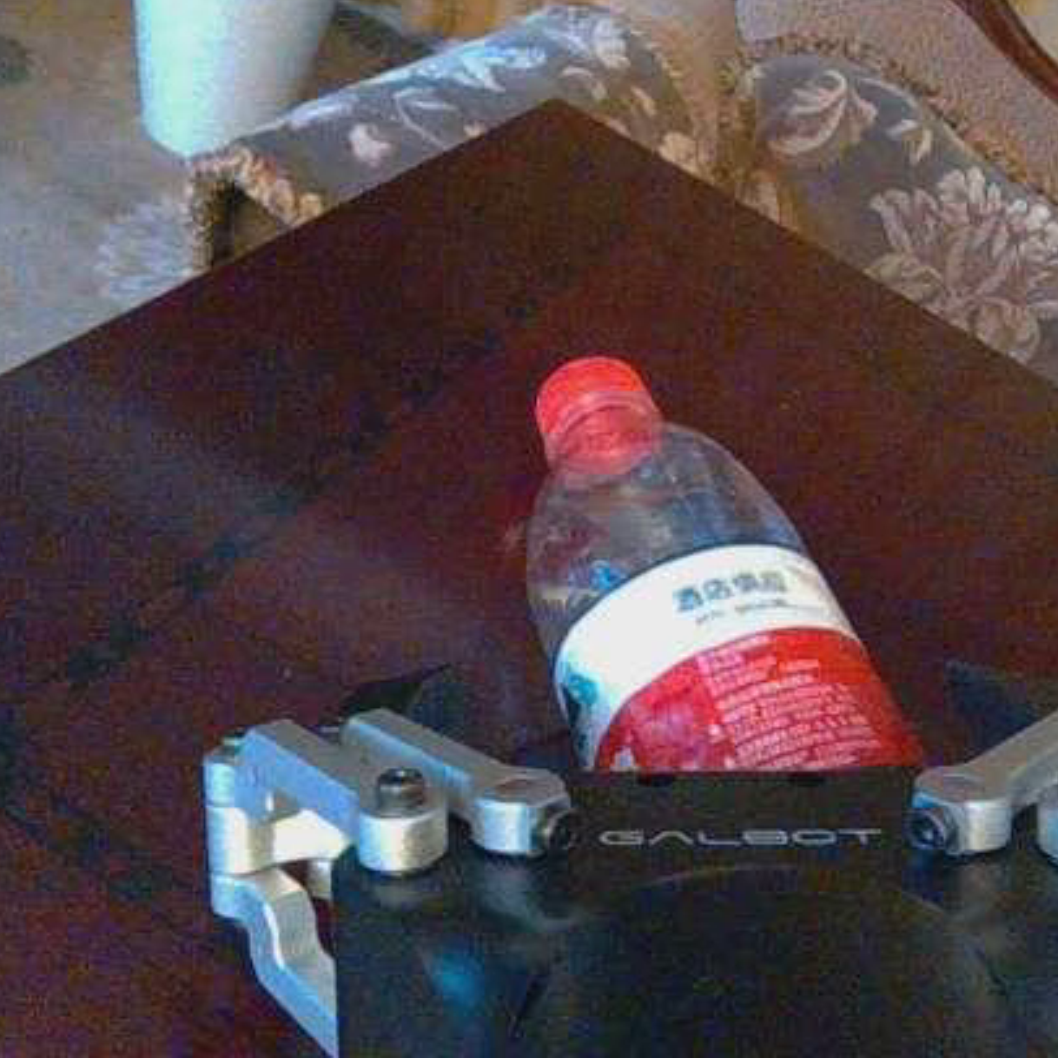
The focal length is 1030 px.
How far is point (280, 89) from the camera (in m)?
1.76
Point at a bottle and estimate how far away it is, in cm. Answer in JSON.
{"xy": [699, 642], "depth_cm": 18.7}
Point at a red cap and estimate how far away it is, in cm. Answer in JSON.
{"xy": [590, 381], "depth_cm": 27.2}
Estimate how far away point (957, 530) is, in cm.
35.7
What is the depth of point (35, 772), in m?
0.19
